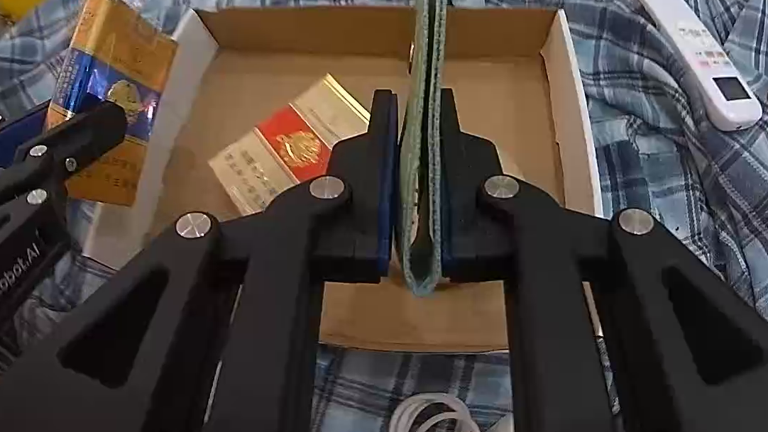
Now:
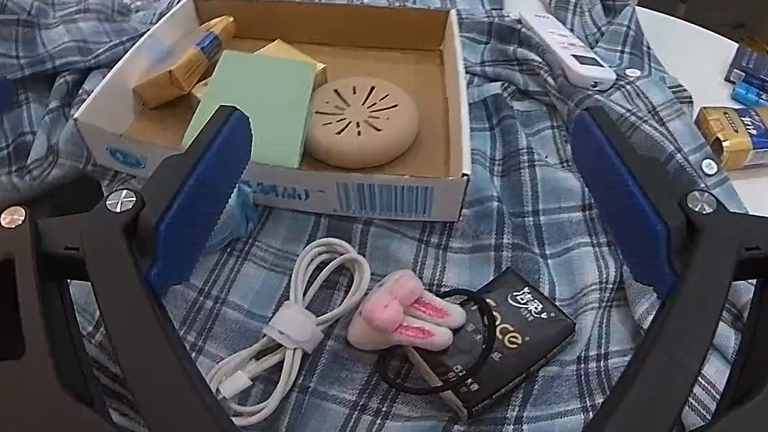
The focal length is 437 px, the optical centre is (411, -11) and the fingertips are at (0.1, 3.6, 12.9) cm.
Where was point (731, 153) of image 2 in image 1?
out of view
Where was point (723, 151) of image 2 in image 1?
out of view
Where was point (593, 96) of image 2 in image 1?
[741, 153]
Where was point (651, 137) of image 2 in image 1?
out of view
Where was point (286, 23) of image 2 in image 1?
[332, 32]
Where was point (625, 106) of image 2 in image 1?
out of view
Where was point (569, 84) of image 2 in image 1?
[713, 129]
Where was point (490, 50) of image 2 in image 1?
[606, 55]
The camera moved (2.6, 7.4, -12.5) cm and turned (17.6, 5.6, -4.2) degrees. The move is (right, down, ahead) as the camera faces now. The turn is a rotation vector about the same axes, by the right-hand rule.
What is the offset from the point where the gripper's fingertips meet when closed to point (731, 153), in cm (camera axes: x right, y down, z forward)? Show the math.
Match in image 1: out of view, so can't triangulate
Estimated depth ~ 22.5 cm
Right of the camera ~ 22.1 cm
Down from the camera ~ 11.3 cm
Offset = (right, down, depth) - fingertips = (22.1, 11.3, 22.5) - (0.1, 3.6, 12.9) = (22.0, 7.7, 9.6) cm
Between the fingers? no
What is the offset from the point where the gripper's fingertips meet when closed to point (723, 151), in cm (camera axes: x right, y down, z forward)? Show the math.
Match in image 1: out of view, so can't triangulate
Estimated depth ~ 22.7 cm
Right of the camera ~ 21.4 cm
Down from the camera ~ 11.1 cm
Offset = (right, down, depth) - fingertips = (21.4, 11.1, 22.7) - (0.1, 3.6, 12.9) = (21.3, 7.5, 9.8) cm
Between the fingers? no
